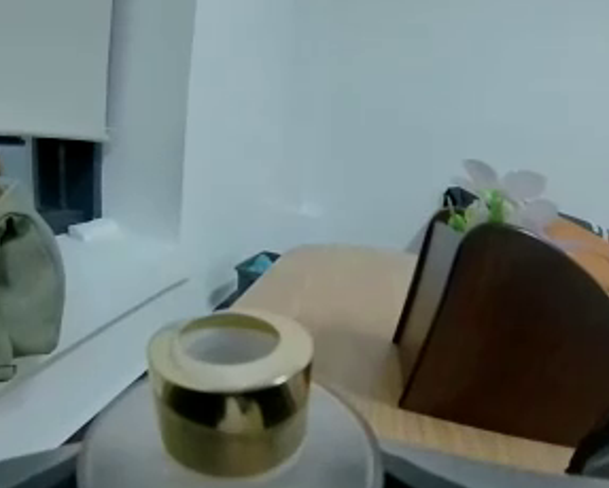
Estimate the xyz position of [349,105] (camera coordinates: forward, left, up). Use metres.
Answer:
(1.622, -0.239, 0.703)

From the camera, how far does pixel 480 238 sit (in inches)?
6.70

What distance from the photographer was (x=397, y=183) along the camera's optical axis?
1.685 metres

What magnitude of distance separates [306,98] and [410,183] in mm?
679

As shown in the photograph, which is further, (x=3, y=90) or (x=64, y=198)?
(x=64, y=198)

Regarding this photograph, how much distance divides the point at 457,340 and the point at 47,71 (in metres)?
0.741

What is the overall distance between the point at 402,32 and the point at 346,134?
0.593 metres

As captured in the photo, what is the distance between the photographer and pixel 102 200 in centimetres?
71.8

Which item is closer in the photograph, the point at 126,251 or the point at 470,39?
the point at 126,251

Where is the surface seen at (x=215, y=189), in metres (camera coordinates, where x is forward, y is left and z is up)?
(0.865, 0.242, 0.155)

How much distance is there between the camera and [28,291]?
9.72 inches

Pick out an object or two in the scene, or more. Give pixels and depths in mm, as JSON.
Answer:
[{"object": "container", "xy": [232, 474], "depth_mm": 63}]

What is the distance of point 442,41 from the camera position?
4.925ft

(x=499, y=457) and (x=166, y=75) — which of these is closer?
(x=499, y=457)

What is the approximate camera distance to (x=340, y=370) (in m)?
0.222

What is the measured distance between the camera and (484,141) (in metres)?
1.580

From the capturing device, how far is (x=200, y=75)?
67.3 centimetres

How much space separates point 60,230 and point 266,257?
2.183ft
